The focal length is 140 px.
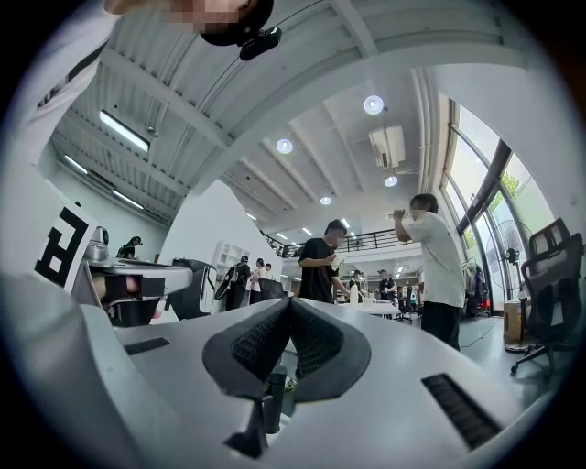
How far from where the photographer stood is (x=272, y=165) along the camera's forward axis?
222.85 inches

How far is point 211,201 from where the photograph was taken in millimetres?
3262

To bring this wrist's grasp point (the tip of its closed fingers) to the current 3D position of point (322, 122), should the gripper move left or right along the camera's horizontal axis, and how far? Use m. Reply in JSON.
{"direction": "right", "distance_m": 0.979}

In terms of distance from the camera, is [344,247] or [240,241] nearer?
[240,241]

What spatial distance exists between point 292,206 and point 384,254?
5.30m

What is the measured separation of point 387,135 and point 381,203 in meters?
3.21

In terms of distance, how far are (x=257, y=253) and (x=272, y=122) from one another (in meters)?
4.00

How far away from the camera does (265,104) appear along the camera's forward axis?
1.17 metres

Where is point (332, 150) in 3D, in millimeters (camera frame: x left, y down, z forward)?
(-1511, -3104, 4713)

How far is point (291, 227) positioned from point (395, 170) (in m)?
5.82

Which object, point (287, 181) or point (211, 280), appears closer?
point (211, 280)

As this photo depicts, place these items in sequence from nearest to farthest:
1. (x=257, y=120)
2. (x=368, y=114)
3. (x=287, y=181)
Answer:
(x=257, y=120) < (x=368, y=114) < (x=287, y=181)

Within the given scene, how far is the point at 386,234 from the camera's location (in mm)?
5132

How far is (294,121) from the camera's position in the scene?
3860mm

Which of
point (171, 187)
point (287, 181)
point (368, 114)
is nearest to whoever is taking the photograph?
point (171, 187)

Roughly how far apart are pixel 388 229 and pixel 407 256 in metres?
1.39

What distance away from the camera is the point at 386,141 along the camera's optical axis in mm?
3281

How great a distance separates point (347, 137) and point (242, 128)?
4.12 meters

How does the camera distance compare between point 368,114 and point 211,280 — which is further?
point 368,114

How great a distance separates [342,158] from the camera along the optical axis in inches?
194.83

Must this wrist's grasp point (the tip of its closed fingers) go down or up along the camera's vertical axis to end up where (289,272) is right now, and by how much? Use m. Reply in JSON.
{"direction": "down", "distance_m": 2.105}

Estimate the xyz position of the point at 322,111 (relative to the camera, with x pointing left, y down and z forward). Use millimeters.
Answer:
(-921, -3754, 3434)

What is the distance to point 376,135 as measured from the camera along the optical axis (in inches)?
126.81

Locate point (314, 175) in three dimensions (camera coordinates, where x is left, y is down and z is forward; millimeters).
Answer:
(-975, -2586, 5987)

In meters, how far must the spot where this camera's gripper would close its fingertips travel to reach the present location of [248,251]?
4.42

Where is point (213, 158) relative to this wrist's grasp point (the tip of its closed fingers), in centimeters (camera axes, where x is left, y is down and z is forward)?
(122.9, -119.7, 173.2)

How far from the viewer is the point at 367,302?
1085 mm
